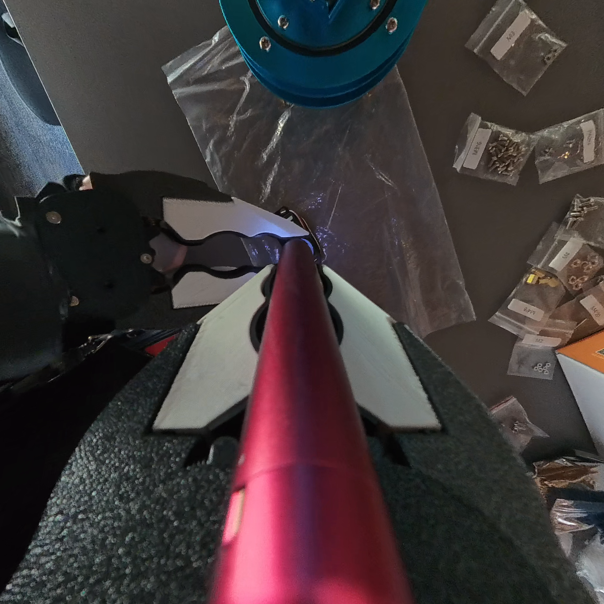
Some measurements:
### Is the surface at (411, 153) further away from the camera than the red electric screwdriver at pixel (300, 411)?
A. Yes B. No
A

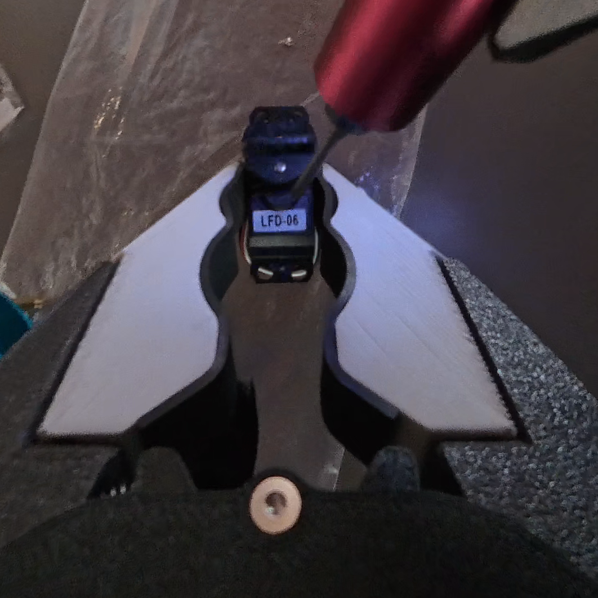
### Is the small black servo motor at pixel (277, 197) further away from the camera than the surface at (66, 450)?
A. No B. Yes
B

